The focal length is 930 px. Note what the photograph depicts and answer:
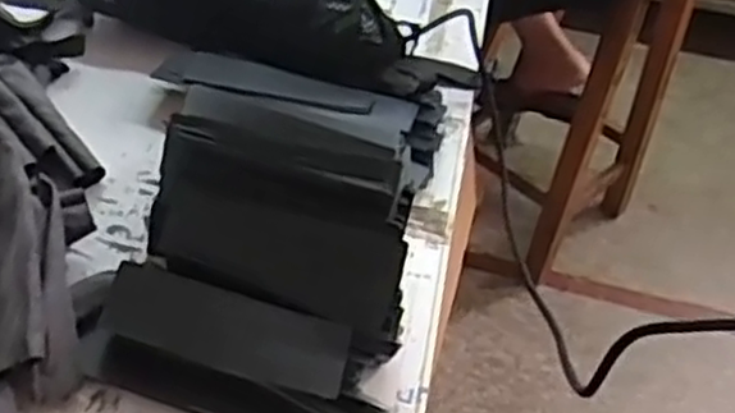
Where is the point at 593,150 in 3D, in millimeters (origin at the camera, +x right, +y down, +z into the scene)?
(404, -106, 1777)

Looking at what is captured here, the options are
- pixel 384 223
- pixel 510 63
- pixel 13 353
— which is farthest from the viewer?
pixel 510 63

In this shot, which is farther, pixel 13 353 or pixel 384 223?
pixel 384 223

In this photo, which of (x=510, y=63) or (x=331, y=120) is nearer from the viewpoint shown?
(x=331, y=120)

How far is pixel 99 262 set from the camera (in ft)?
2.106

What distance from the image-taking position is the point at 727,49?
6.976ft

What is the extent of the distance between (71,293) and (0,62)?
24.2 cm

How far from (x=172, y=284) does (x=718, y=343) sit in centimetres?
134.5

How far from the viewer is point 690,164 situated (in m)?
2.001

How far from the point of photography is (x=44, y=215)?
596 millimetres

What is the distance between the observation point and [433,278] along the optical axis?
0.689 m

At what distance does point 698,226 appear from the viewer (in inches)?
75.84

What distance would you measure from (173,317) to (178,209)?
0.234 feet

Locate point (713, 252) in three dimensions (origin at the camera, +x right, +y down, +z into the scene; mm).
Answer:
(642, 80, 1901)

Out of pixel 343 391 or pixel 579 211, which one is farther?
pixel 579 211

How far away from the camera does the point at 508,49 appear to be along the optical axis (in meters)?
1.706

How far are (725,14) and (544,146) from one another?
20.06 inches

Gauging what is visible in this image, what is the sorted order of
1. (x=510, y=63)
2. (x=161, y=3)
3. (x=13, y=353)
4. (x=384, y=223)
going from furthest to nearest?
(x=510, y=63)
(x=161, y=3)
(x=384, y=223)
(x=13, y=353)

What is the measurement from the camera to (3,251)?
0.568 metres

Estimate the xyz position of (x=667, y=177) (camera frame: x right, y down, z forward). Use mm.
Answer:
(583, -64, 1960)

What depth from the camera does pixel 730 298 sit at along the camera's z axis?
6.092 feet

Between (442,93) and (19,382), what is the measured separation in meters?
0.451

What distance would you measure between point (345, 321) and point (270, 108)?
16.9cm
